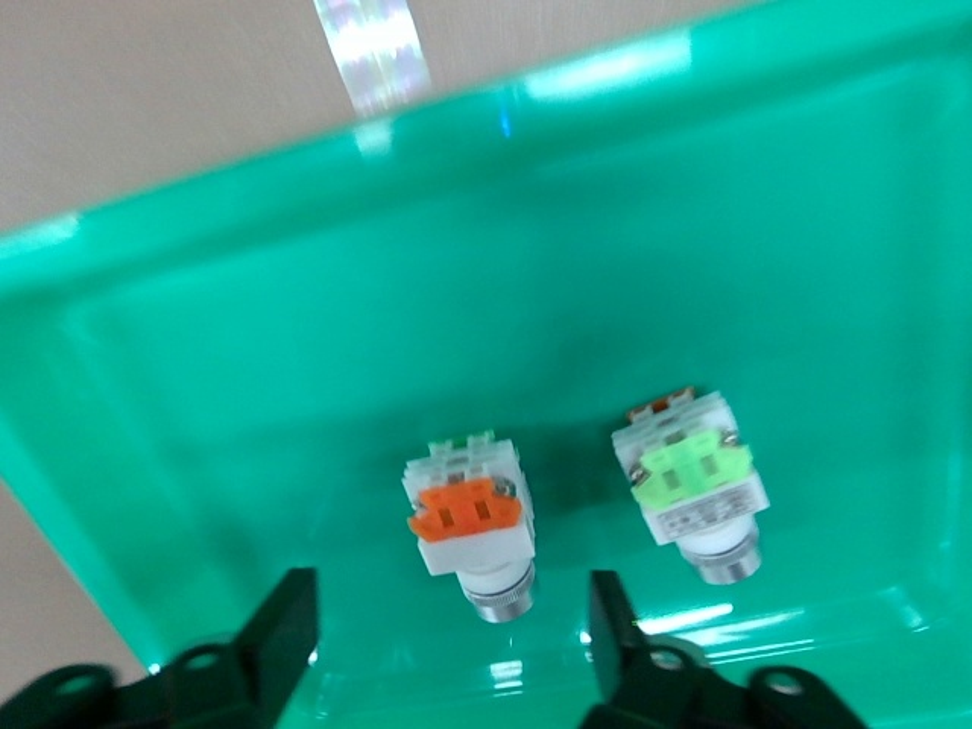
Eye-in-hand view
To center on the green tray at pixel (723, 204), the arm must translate right.
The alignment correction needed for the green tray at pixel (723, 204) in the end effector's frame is 7.8cm to the right and 11.0cm up.
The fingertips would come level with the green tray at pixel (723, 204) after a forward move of 1.6cm.
